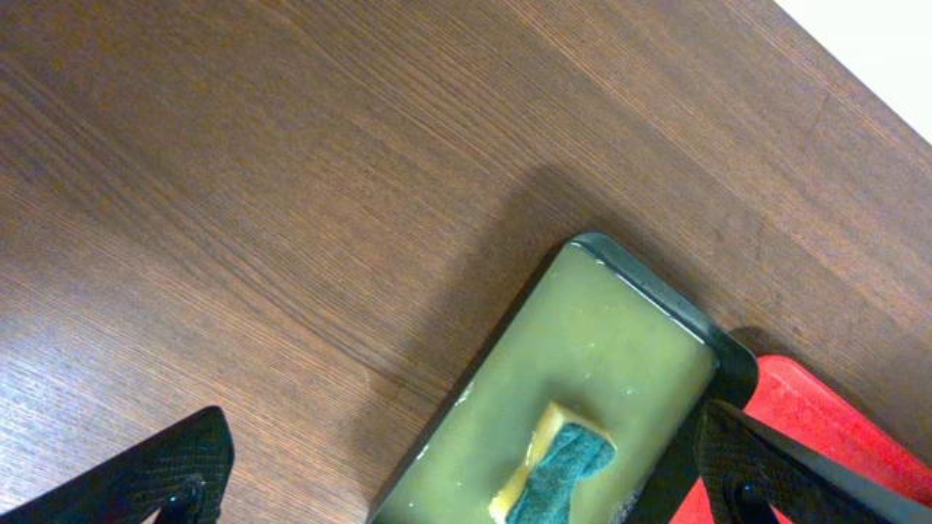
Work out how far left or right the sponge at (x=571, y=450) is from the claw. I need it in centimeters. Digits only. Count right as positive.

7.3

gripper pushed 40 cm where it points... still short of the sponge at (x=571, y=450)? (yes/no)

No.

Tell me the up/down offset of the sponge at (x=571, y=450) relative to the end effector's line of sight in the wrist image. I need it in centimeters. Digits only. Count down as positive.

19.2

